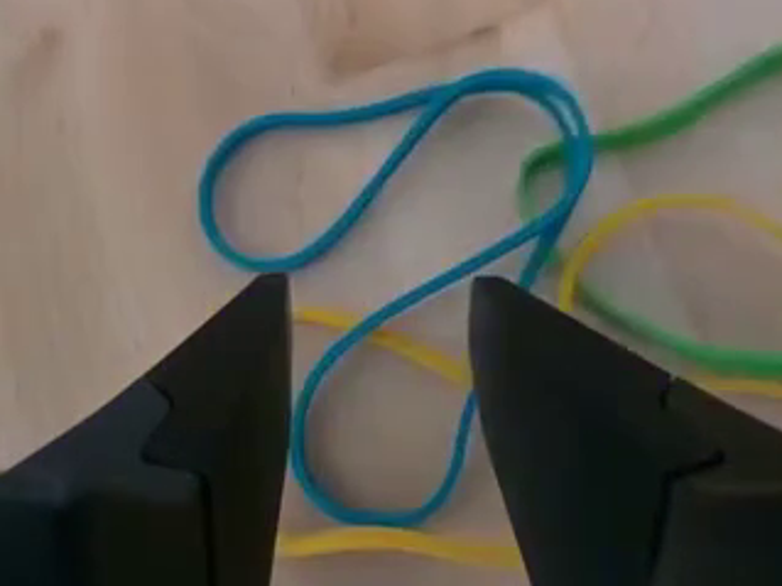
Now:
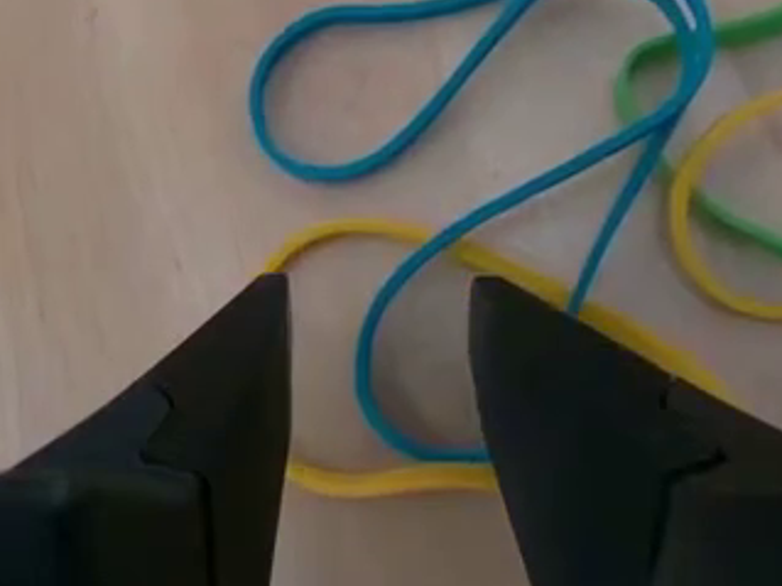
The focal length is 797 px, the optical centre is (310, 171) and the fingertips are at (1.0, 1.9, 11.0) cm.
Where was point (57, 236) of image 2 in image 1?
[32, 320]
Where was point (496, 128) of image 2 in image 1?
[413, 225]
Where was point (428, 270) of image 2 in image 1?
[353, 354]
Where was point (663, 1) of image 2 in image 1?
[554, 111]
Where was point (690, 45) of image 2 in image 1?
[573, 152]
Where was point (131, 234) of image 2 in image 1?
[96, 319]
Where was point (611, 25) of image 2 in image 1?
[510, 132]
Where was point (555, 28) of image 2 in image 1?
[462, 134]
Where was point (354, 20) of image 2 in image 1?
[294, 124]
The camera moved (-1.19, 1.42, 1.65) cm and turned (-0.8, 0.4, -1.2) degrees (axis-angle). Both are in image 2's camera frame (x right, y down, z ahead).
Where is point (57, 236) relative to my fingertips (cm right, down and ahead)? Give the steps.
Match in image 1: (32, 320)
Lens distortion: small
Corrected for the turn = (32, 320) rotated by (0.8, -0.4, 1.2) degrees = (23, 303)
Shift in y = 303 - 236 = 67 px
Pixels from centre = 303 - 171 = 132 px
Depth = (focal length × move down - pixels from centre × move ahead) / shift = (797 × 1.42 - 132 × 1.65) / 67 = (1131.74 - 217.8) / 67 = 913.94 / 67 = 13.6 cm
Right of the camera = (x - centre x) × depth / focal length = (57 - 310) × 13.6 / 797 = -4.3 cm
Down from the camera = (y - centre y) × depth / focal length = (236 - 171) × 13.6 / 797 = 1.1 cm
From the fingertips = (right, down, depth) - fingertips = (-4.3, 1.1, 13.6) - (1.0, 1.9, 11.0) = (-5.3, -0.8, 2.6) cm
Between the fingers? no
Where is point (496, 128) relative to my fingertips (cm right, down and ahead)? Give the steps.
Match in image 1: (413, 225)
Lens distortion: small
Corrected for the turn = (413, 225) rotated by (0.8, -0.4, 1.2) degrees = (406, 216)
Shift in x = 406 - 496 = -90 px
Pixels from centre = 406 - 310 = 96 px
Depth = (focal length × move right - pixels from centre × move ahead) / shift = (797 × (-1.19) - 96 × 1.65) / (-90) = (-948.43 - 158.4) / (-90) = -1106.83 / (-90) = 12.3 cm
Right of the camera = (x - centre x) × depth / focal length = (496 - 310) × 12.3 / 797 = 2.9 cm
Down from the camera = (y - centre y) × depth / focal length = (128 - 171) × 12.3 / 797 = -0.7 cm
From the fingertips = (right, down, depth) - fingertips = (2.9, -0.7, 12.3) - (1.0, 1.9, 11.0) = (1.9, -2.6, 1.3) cm
Between the fingers? no
